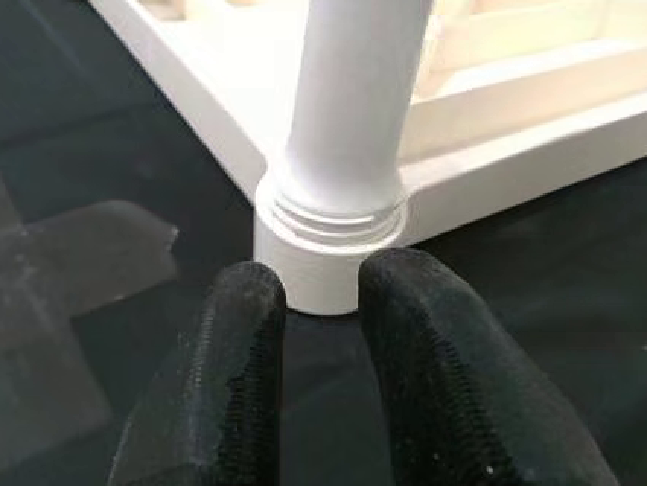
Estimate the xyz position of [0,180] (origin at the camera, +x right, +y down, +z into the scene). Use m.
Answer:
(-0.138, -0.027, 0.257)

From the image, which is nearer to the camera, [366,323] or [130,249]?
[366,323]

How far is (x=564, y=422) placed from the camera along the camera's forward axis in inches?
2.58

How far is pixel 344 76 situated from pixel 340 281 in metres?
0.069

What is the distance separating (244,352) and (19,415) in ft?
0.463

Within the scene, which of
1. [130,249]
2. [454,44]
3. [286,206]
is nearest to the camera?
[286,206]

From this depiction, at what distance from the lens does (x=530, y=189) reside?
27.6 centimetres

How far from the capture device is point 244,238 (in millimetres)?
250

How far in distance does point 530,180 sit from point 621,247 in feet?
0.158

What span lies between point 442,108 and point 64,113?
18.4 centimetres

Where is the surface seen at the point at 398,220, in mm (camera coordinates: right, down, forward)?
(24, -8, 206)

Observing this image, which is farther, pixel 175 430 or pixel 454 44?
pixel 454 44

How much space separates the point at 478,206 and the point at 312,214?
0.094 m

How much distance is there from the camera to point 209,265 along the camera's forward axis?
0.237 m

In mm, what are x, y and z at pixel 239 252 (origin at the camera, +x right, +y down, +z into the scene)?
(-33, 3, 244)

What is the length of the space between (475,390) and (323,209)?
12.7cm

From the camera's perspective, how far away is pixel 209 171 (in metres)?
0.278

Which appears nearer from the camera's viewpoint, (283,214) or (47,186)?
(283,214)

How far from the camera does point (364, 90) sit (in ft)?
0.552

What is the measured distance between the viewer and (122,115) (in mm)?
304

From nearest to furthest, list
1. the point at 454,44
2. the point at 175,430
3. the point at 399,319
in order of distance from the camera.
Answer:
the point at 175,430
the point at 399,319
the point at 454,44

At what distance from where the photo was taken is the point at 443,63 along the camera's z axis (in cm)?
34.4

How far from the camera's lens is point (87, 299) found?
21.9 centimetres
